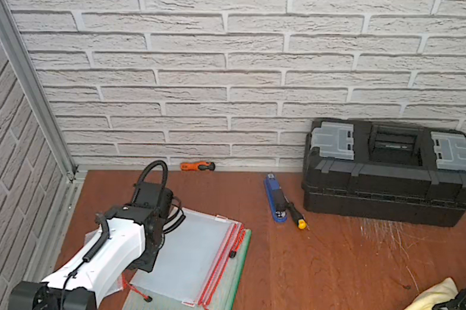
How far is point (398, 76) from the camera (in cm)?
104.2
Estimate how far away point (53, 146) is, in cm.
115.9
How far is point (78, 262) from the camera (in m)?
0.54
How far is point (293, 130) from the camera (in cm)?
116.6
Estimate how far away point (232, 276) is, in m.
1.01
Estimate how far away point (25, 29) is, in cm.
95.4
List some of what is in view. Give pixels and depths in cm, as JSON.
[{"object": "orange black tool", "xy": [185, 166], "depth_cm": 124.2}, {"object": "black plastic toolbox", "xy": [356, 170], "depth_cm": 100.0}, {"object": "yellow black screwdriver", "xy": [301, 222], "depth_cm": 108.7}, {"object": "blue utility knife", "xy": [279, 203], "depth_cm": 108.6}]
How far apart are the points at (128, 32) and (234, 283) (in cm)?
61.4
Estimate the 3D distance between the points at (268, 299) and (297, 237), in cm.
18.9
